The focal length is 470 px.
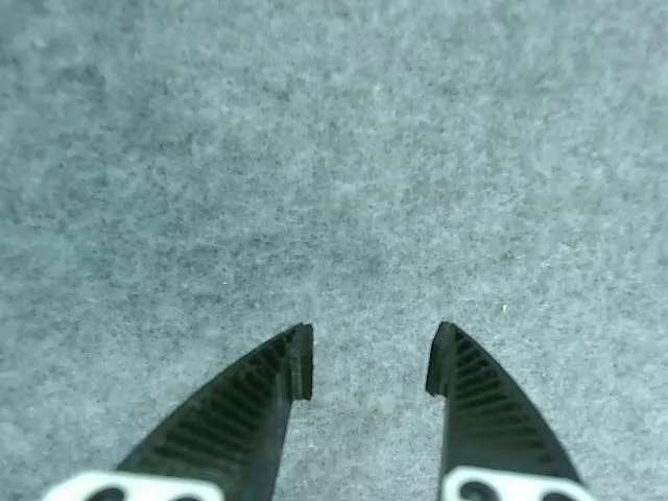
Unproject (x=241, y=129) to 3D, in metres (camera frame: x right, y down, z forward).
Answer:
(-0.031, -0.036, 0.137)

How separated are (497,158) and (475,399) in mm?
73

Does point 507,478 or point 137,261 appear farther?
point 137,261

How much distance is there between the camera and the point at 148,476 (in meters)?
0.073

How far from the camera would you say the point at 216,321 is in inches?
5.78

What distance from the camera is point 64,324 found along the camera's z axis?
14.7 centimetres

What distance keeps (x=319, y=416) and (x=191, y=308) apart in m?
0.053

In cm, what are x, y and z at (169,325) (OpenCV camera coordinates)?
(-5.5, 2.3, 14.7)

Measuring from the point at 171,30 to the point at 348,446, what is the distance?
0.136 metres

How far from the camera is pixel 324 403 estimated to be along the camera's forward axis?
0.151 meters

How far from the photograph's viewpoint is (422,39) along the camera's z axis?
5.27 inches

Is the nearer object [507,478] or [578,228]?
[507,478]

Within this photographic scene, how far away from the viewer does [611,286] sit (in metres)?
0.146

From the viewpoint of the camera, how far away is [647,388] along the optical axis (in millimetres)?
151

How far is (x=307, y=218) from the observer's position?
142mm

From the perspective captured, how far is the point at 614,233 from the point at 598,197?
0.012 metres

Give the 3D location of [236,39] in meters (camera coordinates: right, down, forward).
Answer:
(-0.031, -0.060, 0.134)

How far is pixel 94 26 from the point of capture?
133 mm

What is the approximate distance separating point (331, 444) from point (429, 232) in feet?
0.247

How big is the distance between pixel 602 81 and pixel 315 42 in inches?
3.28

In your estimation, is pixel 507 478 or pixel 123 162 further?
pixel 123 162
